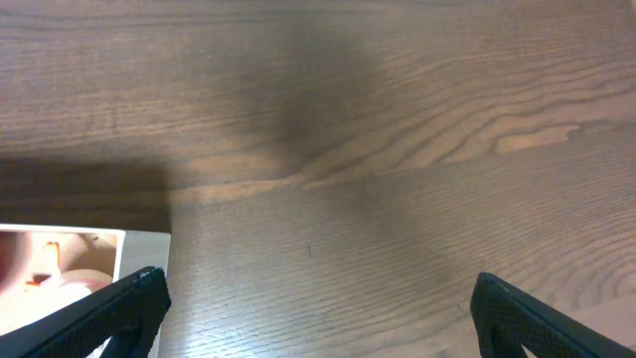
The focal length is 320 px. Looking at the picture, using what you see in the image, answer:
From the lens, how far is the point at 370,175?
0.336m

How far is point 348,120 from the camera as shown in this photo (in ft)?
1.131

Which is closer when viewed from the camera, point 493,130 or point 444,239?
point 444,239

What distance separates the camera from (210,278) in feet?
0.961

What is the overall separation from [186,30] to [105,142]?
0.141 meters

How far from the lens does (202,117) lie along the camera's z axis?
32.1cm

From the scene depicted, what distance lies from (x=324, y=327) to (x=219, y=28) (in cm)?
32.2

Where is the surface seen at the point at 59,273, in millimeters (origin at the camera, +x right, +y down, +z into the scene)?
(-220, 83, 275)

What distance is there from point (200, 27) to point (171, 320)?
291 mm

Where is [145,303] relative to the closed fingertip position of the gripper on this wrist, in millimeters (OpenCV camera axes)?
(-46, -1, -8)

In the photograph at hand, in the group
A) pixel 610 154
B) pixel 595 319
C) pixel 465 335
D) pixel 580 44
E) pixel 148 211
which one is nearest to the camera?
pixel 148 211

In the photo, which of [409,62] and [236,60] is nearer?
[236,60]

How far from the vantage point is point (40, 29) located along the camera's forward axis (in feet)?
1.028

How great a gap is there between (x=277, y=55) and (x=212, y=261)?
0.222 metres

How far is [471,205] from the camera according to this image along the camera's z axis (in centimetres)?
34.7

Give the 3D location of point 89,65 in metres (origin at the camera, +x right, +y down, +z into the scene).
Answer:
(-0.221, -0.111, 0.314)

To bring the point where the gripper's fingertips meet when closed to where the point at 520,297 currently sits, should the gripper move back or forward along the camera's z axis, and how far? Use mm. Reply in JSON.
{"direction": "back", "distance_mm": 20}

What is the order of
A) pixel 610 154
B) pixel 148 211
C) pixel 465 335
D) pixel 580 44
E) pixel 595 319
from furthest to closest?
pixel 580 44 > pixel 610 154 > pixel 595 319 > pixel 465 335 > pixel 148 211

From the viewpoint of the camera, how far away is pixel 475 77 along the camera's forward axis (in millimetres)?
381

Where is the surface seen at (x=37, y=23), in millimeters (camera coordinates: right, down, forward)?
(-273, -151, 314)

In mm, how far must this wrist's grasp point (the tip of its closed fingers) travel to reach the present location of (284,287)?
219

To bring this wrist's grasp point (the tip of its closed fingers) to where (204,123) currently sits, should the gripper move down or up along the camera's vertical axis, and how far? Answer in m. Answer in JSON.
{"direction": "up", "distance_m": 0.088}

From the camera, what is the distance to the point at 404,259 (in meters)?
0.324

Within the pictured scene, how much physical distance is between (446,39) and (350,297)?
317 mm

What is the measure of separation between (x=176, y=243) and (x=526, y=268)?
35.8 cm

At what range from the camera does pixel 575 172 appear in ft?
1.235

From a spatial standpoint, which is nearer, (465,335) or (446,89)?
(465,335)
